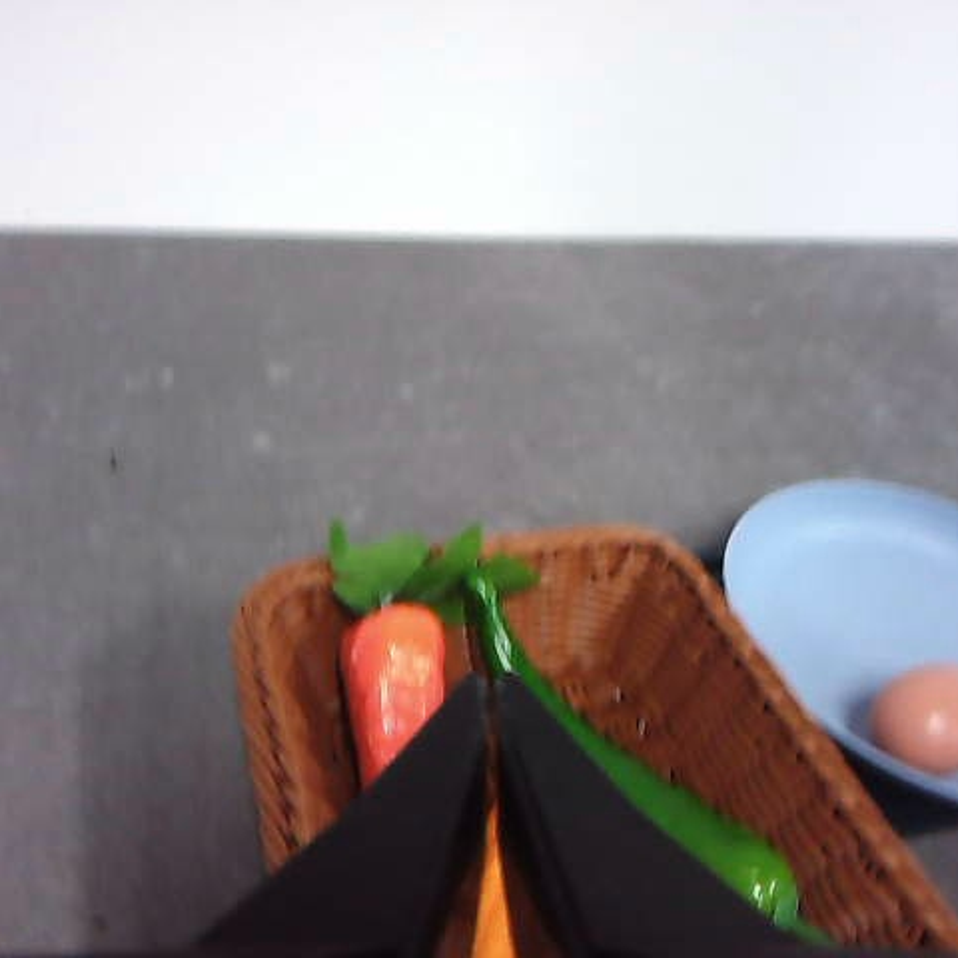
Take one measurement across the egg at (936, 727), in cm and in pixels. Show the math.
True size ≈ 4.6 cm
Edges: (936, 665), (936, 773)
Size in pixels = 773 - 665 = 108 px
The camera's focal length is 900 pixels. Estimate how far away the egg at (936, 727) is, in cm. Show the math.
Distance = focal length * true size / size in pixels = 900 * 4.6 / 108 = 38.3 cm
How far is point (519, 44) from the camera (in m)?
0.71
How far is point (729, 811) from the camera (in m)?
0.35
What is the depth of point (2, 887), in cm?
31.1
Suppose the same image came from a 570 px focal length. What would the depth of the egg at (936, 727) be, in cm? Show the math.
Distance = focal length * true size / size in pixels = 570 * 4.6 / 108 = 24.3 cm
